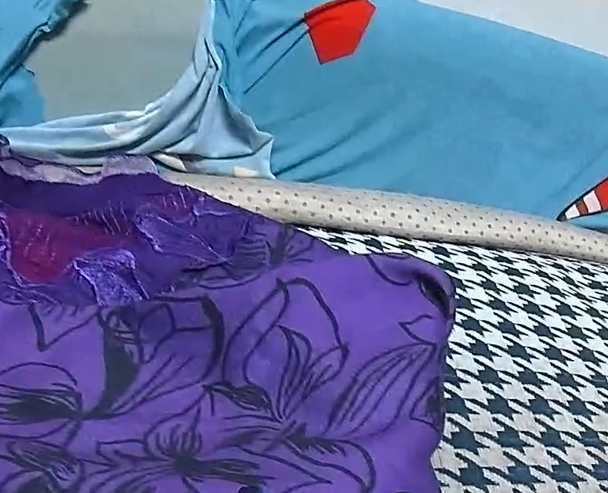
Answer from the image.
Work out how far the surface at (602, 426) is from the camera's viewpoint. 27.5 cm
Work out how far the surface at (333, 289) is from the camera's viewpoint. 27.8 cm
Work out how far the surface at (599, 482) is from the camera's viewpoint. 24.2 cm
